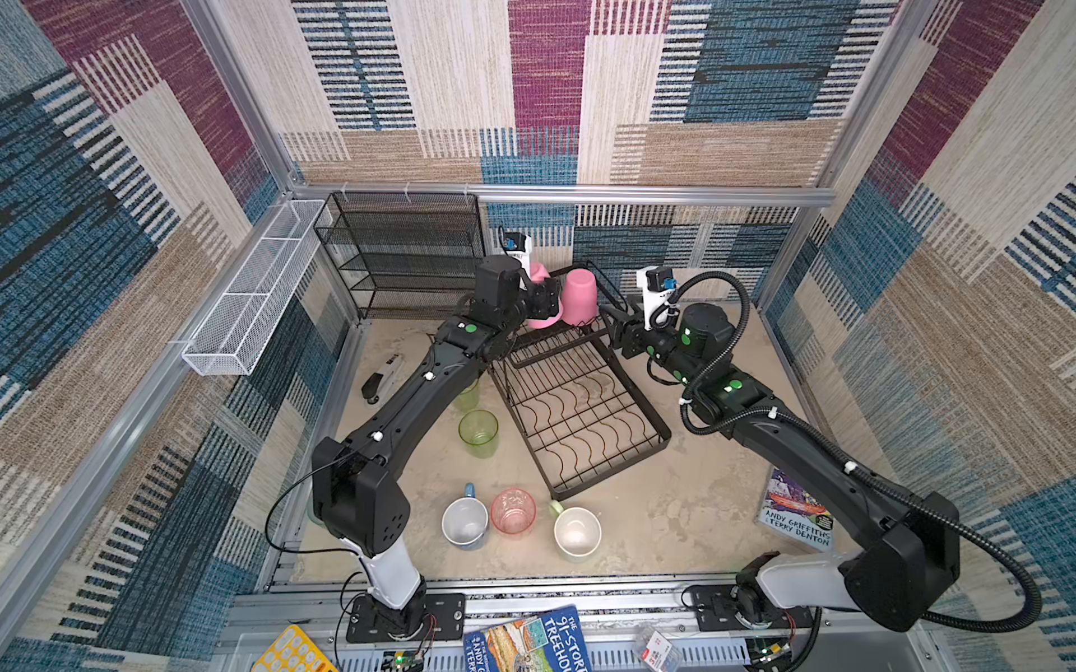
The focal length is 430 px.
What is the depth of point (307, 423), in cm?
102.7
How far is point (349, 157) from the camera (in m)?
0.913
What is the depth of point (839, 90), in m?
0.834
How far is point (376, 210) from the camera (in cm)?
101.5
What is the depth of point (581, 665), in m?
0.681
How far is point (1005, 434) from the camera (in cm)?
61.4
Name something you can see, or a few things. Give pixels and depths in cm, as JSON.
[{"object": "white blue-handled mug", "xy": [464, 519], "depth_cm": 82.9}, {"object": "small clear plastic box", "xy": [654, 649], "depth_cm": 70.0}, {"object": "black mesh shelf unit", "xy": [359, 229], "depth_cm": 104.9}, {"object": "pink translucent glass cup", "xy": [513, 510], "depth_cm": 86.2}, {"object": "white wire mesh basket", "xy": [243, 314], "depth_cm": 75.1}, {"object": "91-storey treehouse book", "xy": [548, 641], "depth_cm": 70.3}]
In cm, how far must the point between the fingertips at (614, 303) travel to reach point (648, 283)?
12.0
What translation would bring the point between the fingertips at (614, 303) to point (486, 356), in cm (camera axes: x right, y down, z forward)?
-20.3, 9.0, -15.5
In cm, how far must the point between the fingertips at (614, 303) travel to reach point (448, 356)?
32.4
